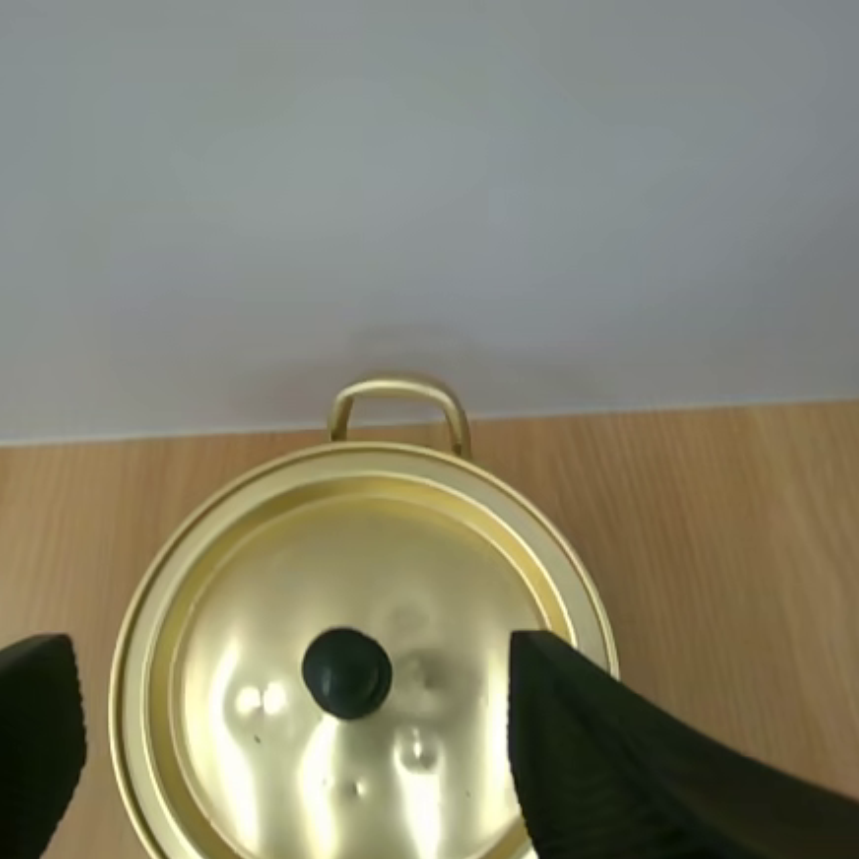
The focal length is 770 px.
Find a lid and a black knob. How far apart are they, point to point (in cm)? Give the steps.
Lid: at (308, 710), depth ~ 25.1 cm
Black knob: at (347, 670), depth ~ 23.1 cm
Gap across the image ~ 2.3 cm
Depth gap = 25.1 - 23.1 = 2.0 cm
Total distance = sqrt(gap across the image**2 + depth gap**2) = sqrt(2.3**2 + 2.0**2) = 3.0 cm
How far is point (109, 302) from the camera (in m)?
0.282
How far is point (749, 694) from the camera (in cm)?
30.7
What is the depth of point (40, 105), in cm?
19.7
